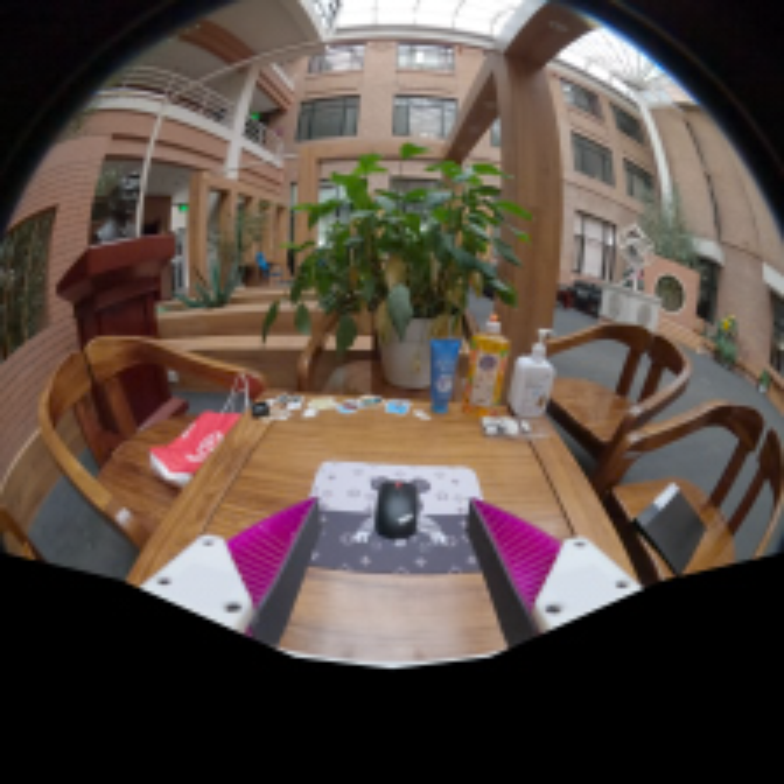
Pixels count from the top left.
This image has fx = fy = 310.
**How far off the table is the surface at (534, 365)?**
Approx. 12.0 cm.

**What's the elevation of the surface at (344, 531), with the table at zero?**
Approx. 0.0 cm.

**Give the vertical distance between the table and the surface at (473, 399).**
Approx. 3.4 cm.

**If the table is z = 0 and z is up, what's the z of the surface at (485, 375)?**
Approx. 9.3 cm.

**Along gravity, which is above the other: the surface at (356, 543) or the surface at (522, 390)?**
The surface at (522, 390).

